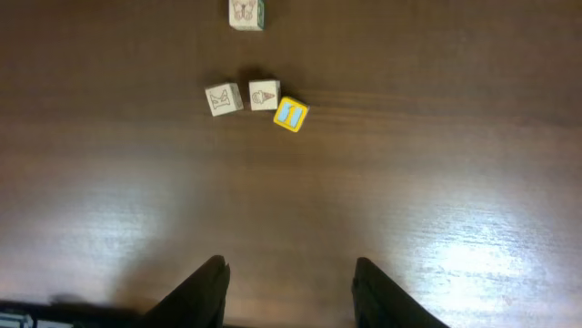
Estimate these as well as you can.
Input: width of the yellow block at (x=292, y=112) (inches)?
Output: About 1.2 inches.
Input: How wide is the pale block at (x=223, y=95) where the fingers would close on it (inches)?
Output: About 1.5 inches.
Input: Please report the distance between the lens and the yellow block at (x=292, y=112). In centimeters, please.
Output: About 32.6 centimeters.
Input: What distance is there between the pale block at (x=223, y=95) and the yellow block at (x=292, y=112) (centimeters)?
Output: About 8.0 centimeters.
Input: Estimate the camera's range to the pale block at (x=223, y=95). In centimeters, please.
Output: About 33.0 centimeters.
